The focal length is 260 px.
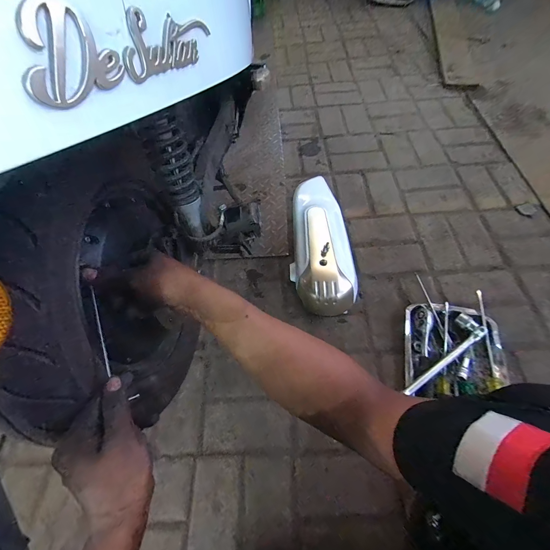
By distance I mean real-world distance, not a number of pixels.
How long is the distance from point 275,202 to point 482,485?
836 millimetres

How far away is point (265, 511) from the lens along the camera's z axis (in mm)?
512

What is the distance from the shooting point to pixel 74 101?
0.438 ft

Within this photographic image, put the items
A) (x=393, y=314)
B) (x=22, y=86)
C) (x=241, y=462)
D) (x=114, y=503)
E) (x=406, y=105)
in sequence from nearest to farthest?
(x=22, y=86) < (x=114, y=503) < (x=241, y=462) < (x=393, y=314) < (x=406, y=105)

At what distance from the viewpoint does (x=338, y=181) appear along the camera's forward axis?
0.94 metres

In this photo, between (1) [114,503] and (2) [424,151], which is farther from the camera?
(2) [424,151]

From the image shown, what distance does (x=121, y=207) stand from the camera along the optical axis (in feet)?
1.16

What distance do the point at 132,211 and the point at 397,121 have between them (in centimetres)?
115.0

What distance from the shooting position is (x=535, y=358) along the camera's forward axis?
2.141 feet

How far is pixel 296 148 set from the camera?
102.2 centimetres

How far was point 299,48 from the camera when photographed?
1452 mm

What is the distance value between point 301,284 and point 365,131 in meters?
0.80

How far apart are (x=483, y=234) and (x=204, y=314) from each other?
930mm

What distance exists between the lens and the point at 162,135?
313 millimetres

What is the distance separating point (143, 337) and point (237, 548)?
1.397 ft

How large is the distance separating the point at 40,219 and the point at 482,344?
82.0 centimetres

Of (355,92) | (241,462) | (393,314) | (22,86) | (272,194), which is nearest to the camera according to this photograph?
(22,86)

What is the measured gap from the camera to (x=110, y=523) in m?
0.22

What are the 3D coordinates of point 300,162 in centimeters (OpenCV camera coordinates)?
(9.7, -42.9, 98.8)

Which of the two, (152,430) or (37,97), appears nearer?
(37,97)

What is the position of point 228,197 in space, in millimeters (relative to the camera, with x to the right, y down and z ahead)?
(-159, -264, 877)

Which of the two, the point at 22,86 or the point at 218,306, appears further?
the point at 218,306

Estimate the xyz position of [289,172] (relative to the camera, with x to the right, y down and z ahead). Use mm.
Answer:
(53, -383, 962)
